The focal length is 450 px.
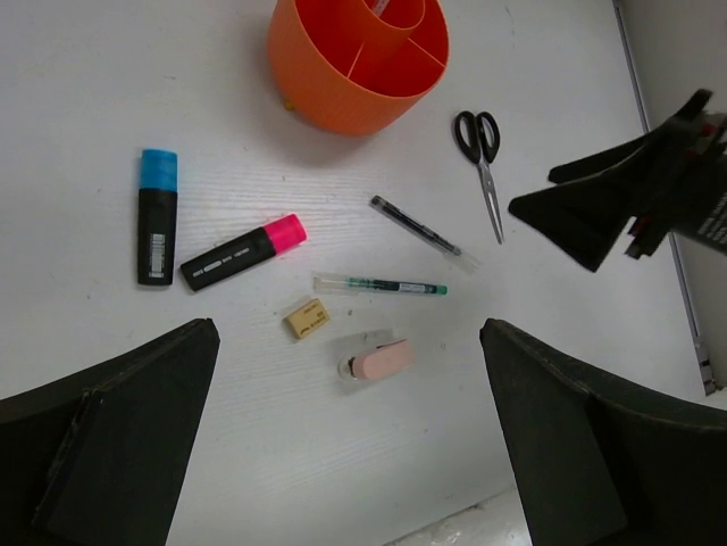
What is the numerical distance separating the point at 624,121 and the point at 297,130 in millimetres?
543

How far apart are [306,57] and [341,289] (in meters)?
0.19

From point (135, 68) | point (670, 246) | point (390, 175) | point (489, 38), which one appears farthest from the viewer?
point (670, 246)

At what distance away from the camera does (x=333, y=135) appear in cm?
43.1

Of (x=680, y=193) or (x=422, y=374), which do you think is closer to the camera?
(x=680, y=193)

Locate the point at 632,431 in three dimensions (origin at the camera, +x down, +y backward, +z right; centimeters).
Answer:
(2.3, -6.7, 4.1)

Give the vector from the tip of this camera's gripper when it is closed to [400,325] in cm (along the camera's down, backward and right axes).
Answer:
(2.9, -28.2, 3.8)

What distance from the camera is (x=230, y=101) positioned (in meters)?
0.39

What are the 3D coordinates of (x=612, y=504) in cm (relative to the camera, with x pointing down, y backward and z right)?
(3.7, -7.3, 4.1)

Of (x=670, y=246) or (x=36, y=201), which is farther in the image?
(x=670, y=246)

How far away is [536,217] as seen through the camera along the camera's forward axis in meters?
0.31

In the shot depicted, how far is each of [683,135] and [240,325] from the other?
320 mm

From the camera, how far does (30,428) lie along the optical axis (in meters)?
0.07

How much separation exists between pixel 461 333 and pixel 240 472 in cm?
25.0

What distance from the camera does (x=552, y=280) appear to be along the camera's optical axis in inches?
21.42

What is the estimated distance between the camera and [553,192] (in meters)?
0.30

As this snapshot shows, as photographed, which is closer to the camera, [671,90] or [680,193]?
[680,193]

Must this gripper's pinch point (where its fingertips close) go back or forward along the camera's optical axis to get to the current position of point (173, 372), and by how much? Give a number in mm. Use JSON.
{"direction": "back", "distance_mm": 34}

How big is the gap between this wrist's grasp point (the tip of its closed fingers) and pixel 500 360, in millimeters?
49

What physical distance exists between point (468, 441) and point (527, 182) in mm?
318

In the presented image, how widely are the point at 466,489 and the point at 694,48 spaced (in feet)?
2.46

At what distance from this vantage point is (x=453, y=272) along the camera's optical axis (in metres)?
0.47

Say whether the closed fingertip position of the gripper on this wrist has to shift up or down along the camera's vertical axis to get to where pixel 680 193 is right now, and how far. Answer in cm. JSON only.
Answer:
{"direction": "up", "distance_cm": 6.8}

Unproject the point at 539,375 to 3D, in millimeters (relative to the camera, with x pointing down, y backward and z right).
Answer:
(23, -104, 40)

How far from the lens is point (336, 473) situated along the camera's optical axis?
378 mm

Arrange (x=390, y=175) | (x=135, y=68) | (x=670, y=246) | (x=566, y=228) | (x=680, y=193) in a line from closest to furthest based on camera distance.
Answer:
(x=680, y=193) < (x=566, y=228) < (x=135, y=68) < (x=390, y=175) < (x=670, y=246)

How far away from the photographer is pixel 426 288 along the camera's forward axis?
1.457 feet
